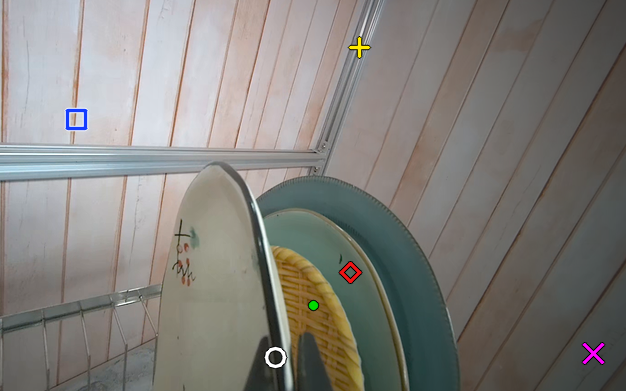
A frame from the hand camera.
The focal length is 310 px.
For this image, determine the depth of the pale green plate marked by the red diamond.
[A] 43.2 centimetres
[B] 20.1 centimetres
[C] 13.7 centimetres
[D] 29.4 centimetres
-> B
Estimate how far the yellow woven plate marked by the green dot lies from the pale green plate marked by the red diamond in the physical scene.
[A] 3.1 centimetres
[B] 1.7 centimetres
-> A
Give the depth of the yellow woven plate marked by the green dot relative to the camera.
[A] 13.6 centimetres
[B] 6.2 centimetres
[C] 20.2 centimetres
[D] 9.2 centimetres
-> C
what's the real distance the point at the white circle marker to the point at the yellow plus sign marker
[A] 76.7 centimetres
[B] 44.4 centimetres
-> A
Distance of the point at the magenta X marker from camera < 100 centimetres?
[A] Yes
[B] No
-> A
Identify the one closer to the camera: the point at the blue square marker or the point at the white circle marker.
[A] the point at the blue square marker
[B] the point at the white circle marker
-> B
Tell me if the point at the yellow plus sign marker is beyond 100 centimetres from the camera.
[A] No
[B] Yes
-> A
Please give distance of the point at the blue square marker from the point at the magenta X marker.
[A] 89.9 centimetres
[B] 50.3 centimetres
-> A
